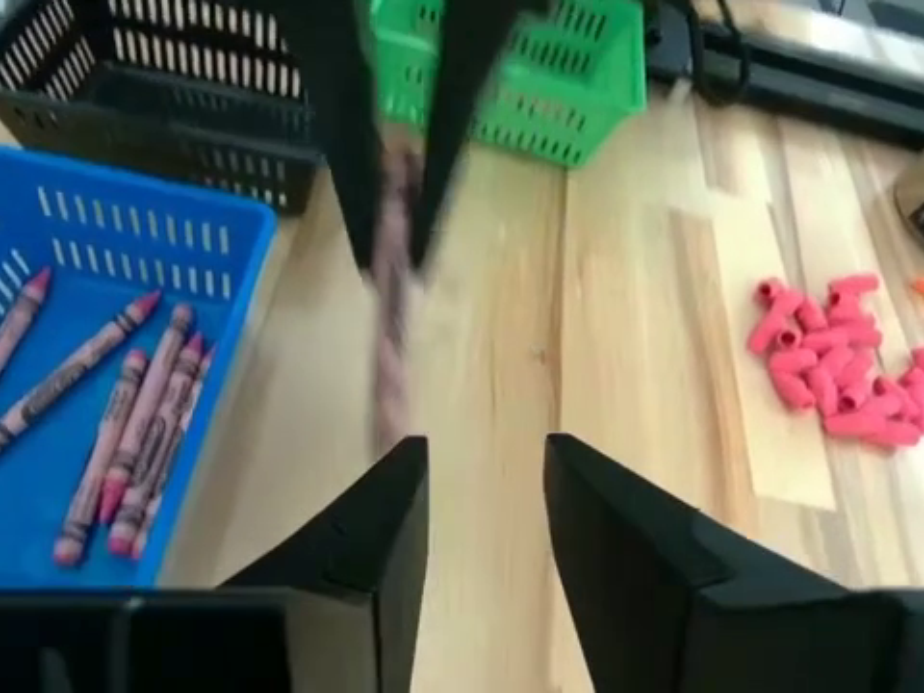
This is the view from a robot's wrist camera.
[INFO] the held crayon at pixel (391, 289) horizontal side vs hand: left
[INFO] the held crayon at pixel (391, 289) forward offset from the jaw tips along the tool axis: 0.055 m
